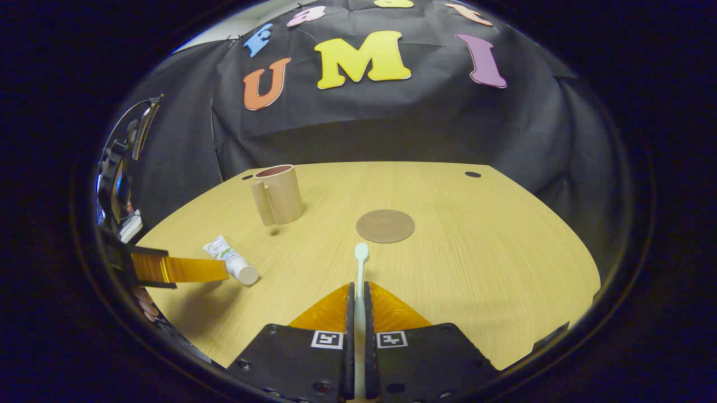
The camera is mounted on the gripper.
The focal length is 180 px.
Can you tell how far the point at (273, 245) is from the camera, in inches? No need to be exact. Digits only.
10
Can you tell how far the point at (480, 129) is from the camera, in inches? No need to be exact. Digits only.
19
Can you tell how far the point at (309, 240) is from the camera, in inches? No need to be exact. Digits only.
11
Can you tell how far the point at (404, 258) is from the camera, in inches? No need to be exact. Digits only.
9
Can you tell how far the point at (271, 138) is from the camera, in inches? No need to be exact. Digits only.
28
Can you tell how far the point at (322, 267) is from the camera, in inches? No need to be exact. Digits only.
8
